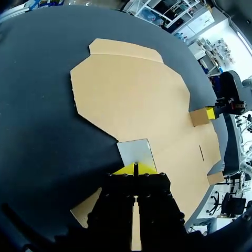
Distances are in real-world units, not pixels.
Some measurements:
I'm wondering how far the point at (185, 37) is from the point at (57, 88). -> 417.1 centimetres
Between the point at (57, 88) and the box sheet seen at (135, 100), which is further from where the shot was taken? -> the box sheet seen at (135, 100)
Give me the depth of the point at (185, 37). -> 239.2 centimetres
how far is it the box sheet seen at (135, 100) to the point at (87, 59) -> 9.5 centimetres
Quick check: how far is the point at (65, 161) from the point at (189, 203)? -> 23.3 centimetres
